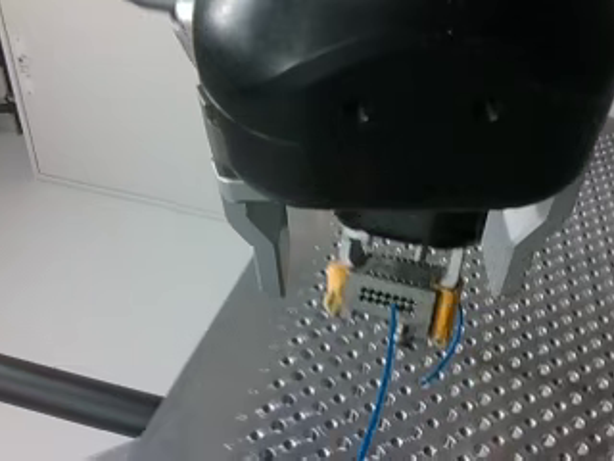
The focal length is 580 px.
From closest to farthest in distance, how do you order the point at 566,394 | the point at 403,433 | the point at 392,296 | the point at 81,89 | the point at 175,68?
the point at 392,296 < the point at 403,433 < the point at 566,394 < the point at 175,68 < the point at 81,89

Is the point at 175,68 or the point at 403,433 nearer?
the point at 403,433

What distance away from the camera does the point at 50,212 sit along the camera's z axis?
1.694 metres

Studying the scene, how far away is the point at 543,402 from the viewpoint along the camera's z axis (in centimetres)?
37.3

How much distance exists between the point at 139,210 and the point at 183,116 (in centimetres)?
34.0

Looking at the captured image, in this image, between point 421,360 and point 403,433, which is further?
point 421,360

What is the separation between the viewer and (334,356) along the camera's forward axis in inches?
15.59

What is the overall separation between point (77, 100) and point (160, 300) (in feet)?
1.993

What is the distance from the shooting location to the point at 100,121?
163.9cm

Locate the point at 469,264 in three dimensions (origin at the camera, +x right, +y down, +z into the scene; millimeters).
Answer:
(139, 29, 491)

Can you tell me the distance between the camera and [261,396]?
364 mm

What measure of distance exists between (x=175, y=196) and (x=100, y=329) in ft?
1.639

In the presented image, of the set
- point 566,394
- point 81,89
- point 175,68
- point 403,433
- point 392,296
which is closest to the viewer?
point 392,296

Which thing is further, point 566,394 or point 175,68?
point 175,68

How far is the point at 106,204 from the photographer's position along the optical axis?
1744 mm

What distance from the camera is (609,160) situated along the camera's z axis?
679 millimetres

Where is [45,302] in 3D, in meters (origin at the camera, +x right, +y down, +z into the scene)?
(-0.607, 0.168, 1.400)

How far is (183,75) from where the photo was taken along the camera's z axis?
4.879 ft

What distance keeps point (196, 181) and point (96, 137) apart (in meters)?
0.298

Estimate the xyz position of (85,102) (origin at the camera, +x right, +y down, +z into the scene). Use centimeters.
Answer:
(-59.2, -34.1, 161.7)

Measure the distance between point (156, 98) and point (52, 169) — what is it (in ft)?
1.519

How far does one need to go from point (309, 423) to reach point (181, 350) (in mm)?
1011

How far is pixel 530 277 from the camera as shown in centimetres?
48.2
